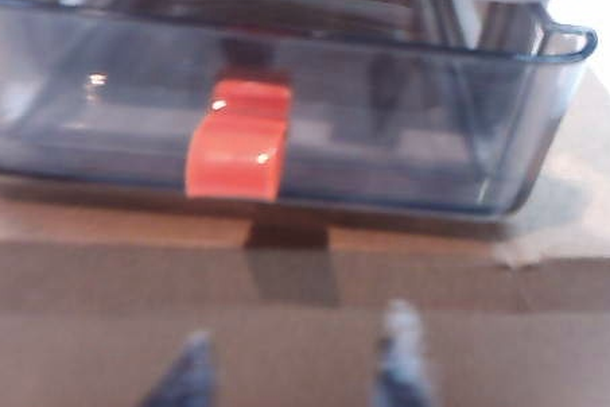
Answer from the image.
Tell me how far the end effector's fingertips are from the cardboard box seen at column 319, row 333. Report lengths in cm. 5.8
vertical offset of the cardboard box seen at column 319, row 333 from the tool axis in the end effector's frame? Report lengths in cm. down 4.1
